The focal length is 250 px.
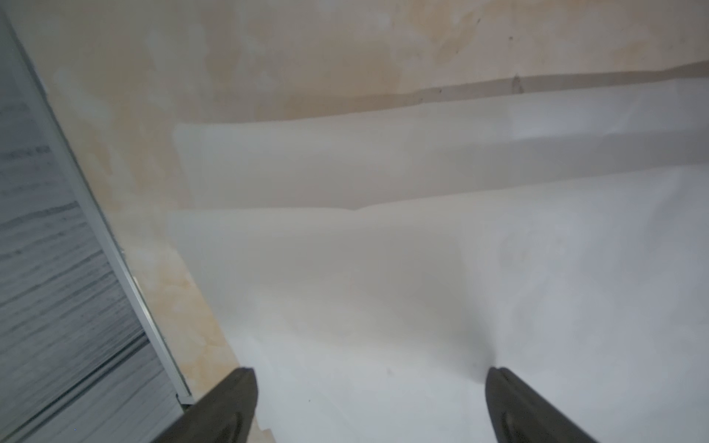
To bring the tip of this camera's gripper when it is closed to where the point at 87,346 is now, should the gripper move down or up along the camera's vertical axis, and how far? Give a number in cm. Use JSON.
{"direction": "down", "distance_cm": 2.6}

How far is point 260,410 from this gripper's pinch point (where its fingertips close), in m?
0.126

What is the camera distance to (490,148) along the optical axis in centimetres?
9.2

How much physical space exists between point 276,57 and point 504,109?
3.40 inches

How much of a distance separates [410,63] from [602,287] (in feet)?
0.351

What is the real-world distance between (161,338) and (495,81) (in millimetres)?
236

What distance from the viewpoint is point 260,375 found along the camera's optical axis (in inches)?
6.41

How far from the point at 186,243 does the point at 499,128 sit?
0.156 meters

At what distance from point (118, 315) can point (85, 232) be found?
6.4 centimetres

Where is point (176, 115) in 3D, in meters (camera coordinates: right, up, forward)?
(-0.080, 0.047, 0.107)

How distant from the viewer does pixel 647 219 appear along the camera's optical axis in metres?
0.086

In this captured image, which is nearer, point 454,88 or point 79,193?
point 454,88

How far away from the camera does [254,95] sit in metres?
0.101

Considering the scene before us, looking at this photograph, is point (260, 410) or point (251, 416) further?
point (260, 410)

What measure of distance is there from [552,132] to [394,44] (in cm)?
6.3

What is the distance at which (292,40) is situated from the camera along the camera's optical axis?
0.303 feet

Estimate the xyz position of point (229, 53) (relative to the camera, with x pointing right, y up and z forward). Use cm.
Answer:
(-5.1, 6.5, 9.6)

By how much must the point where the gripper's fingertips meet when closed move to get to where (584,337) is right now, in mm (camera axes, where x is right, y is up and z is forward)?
(88, 12, 2)

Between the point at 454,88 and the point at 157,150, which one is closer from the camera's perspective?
the point at 454,88

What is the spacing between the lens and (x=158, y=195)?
0.124 metres

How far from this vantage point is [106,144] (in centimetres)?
11.7

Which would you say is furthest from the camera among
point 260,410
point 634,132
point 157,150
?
point 260,410

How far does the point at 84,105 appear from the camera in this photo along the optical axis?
110 mm

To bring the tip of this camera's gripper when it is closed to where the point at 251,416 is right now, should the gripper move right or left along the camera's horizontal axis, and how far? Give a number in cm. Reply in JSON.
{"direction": "left", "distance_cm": 4.0}

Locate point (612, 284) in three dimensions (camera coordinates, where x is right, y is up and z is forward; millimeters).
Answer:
(95, -18, 93)

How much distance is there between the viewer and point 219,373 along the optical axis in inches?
6.79

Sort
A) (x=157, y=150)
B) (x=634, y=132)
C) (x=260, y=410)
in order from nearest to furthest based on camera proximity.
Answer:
1. (x=634, y=132)
2. (x=157, y=150)
3. (x=260, y=410)
